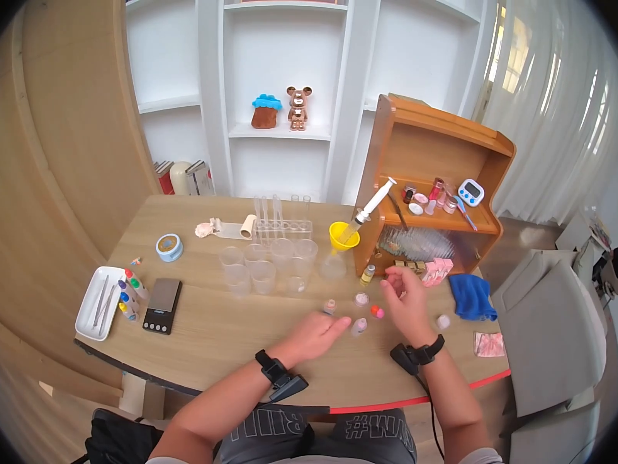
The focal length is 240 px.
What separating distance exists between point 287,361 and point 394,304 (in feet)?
0.67

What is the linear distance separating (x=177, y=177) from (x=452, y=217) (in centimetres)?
163.5

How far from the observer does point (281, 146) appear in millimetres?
1360

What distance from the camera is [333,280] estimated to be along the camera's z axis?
551mm

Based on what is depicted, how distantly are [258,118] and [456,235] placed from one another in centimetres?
119.7

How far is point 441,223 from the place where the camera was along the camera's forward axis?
441 mm

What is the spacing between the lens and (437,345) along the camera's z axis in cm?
33.9

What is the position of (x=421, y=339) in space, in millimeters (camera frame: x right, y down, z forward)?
(196, 186, 349)

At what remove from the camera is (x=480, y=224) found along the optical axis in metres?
0.46

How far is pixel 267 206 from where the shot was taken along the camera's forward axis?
52.0 cm

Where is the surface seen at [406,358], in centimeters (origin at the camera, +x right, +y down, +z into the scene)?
(18.4, 23.8, 37.2)

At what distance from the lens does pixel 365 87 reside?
1050 mm

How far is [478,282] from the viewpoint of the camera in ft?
1.75

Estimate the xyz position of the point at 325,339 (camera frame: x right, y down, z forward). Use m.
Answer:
(0.027, 0.175, 0.358)

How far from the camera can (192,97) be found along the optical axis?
1.05 metres

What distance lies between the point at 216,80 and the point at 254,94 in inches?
11.59
